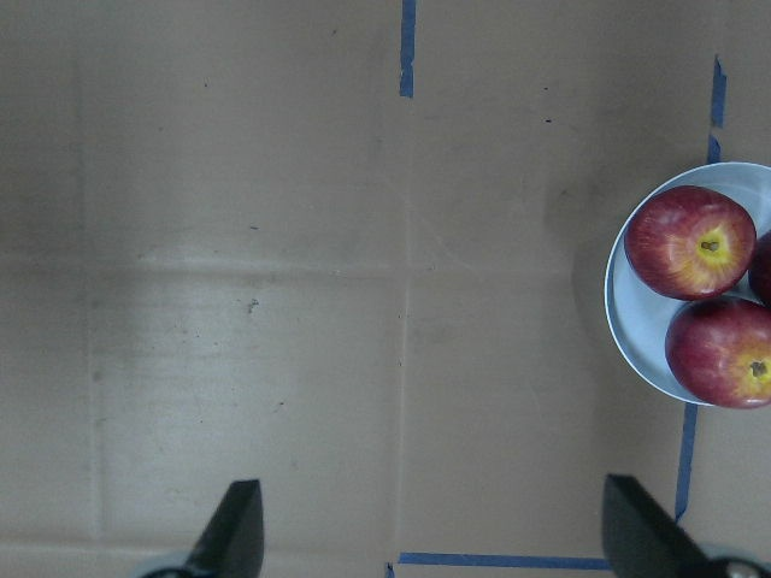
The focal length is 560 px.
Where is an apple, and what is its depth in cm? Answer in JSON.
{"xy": [689, 240], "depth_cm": 35.8}
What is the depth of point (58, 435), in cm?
44.9
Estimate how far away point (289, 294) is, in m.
0.435
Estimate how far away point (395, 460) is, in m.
0.449
